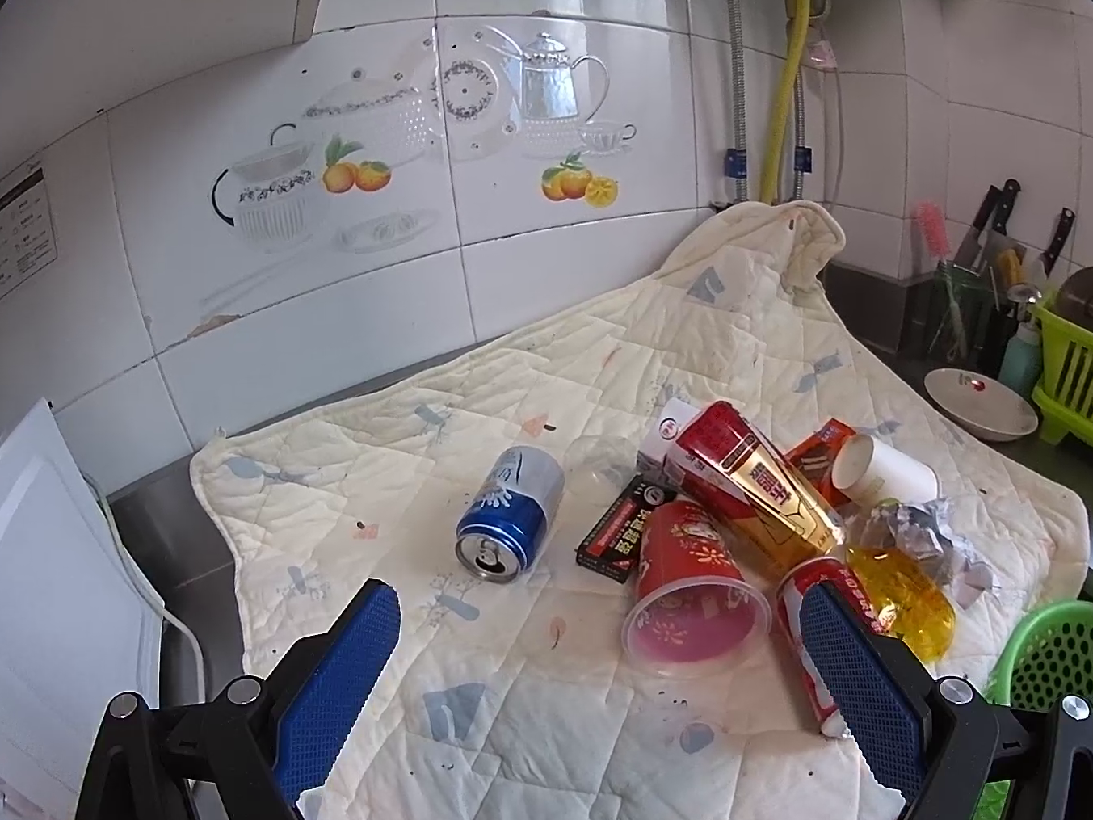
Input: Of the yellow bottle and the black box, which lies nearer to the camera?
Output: the yellow bottle
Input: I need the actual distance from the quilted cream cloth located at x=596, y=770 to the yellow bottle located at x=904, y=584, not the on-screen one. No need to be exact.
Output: 24 cm
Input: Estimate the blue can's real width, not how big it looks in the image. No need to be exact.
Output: 6 cm
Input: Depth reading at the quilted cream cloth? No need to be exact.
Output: 25 cm
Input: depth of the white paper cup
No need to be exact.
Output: 35 cm
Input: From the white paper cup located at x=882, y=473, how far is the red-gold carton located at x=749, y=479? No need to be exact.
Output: 12 cm
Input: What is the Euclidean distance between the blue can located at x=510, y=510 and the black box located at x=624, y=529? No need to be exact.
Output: 9 cm
